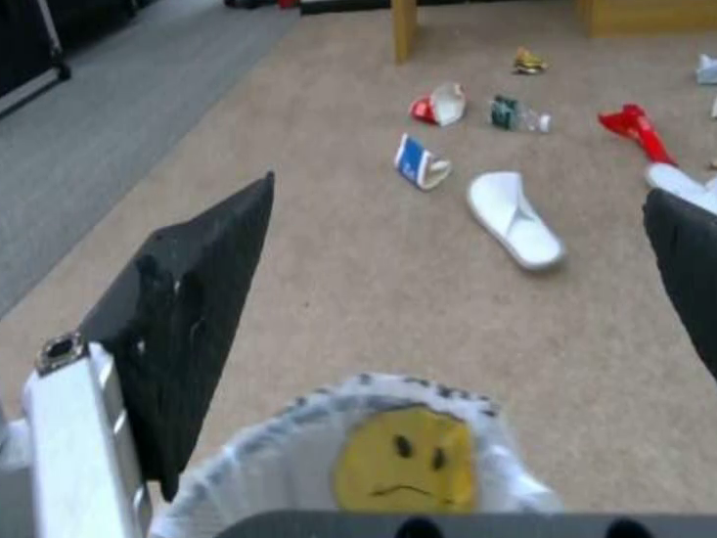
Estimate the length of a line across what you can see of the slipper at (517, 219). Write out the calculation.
True size ≈ 8.8 cm
Edges: (493, 235), (533, 210)
Apparent size = √((533 - 493)² + (235 - 210)²) = 47 px
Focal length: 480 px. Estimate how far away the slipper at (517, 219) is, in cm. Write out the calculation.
Distance = focal length · true size / apparent size = 480 · 8.8 / 47 = 89.9 cm
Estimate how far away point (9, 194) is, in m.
1.168
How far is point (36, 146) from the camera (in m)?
1.366
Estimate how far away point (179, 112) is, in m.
1.467
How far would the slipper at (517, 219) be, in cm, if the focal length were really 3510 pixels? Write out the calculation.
Distance = focal length · true size / apparent size = 3510 · 8.8 / 47 = 657.2 cm
